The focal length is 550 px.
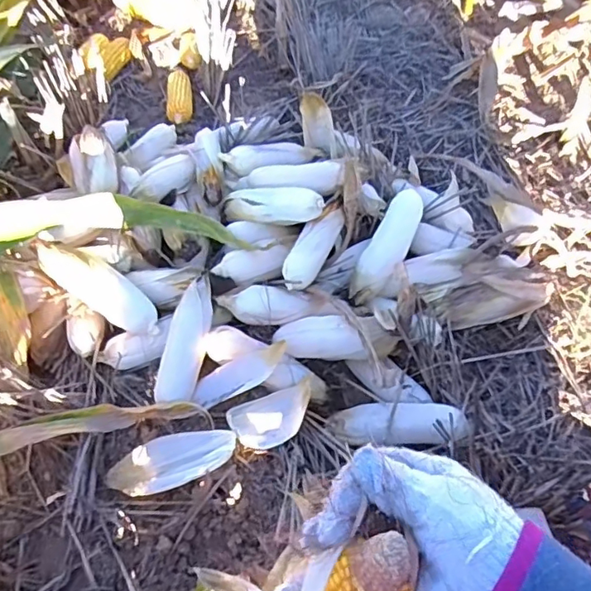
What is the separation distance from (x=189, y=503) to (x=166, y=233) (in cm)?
44.9

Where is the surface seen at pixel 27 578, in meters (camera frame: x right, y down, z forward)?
(-0.360, 0.381, 0.734)

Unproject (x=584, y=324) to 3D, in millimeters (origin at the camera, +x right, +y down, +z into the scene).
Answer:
(480, 49, 906)

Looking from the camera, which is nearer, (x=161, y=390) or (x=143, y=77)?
(x=161, y=390)

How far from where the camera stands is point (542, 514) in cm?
62.2

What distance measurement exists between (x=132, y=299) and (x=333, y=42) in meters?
0.774

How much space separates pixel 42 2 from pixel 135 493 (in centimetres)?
111.1

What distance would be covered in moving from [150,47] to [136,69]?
0.302 feet

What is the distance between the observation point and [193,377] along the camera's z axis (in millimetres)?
837

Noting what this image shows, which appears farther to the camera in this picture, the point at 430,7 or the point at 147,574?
the point at 430,7

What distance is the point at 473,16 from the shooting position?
1.408 meters

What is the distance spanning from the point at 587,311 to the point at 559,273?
9.3cm

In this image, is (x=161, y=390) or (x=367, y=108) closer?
(x=161, y=390)

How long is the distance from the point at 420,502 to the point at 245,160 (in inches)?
32.70

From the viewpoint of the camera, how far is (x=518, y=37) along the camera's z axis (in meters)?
1.264

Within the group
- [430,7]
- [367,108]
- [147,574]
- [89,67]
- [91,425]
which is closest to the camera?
[147,574]

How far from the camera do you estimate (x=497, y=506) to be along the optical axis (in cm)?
30.5

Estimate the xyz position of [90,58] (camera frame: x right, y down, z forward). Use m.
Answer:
(-0.413, -0.478, 1.101)

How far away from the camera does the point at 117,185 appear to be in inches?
38.03

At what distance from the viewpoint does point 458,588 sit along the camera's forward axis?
0.292 metres

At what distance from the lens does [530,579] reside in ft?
0.902

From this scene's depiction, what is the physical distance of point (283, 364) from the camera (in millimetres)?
848

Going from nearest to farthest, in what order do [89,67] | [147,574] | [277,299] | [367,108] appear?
[147,574] < [277,299] < [89,67] < [367,108]
